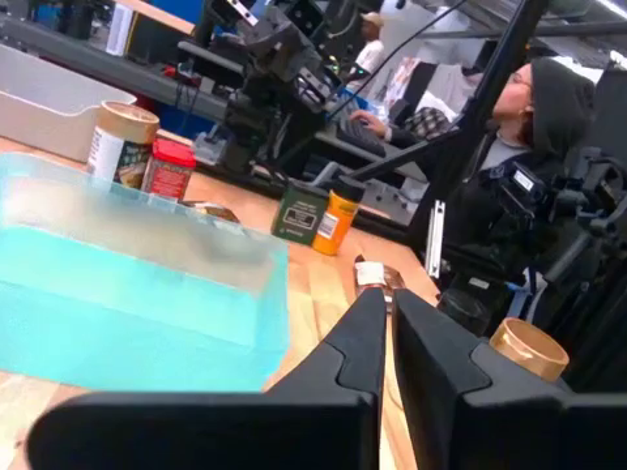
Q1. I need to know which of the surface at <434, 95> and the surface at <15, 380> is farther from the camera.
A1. surface at <434, 95>

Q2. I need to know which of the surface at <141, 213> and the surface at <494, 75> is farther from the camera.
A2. surface at <494, 75>

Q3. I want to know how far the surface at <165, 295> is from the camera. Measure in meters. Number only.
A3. 0.388

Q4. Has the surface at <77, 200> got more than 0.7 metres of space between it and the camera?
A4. No.

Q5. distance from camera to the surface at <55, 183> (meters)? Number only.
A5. 0.401

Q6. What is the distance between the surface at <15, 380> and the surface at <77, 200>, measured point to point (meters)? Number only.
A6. 0.194

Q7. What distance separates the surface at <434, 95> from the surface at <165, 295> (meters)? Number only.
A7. 2.681

